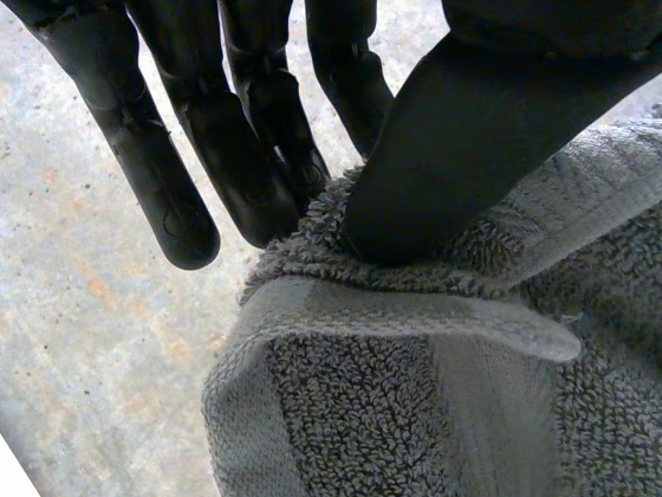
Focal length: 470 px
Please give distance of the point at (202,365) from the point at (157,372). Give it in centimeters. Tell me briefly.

~6.8 cm

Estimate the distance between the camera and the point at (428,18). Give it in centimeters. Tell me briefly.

Somewhere near 85.2 cm.

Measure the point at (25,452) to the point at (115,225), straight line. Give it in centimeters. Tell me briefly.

Just about 35.5 cm.

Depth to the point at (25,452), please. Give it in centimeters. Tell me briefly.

About 65.3 cm from the camera.

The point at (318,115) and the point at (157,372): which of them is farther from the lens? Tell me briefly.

The point at (318,115), it's more distant.

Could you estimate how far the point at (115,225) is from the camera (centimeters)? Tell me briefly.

Maybe 73.3 cm.

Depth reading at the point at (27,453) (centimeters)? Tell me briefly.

Looks like 65.2 cm.

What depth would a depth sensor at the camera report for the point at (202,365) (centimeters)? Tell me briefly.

About 70.6 cm.

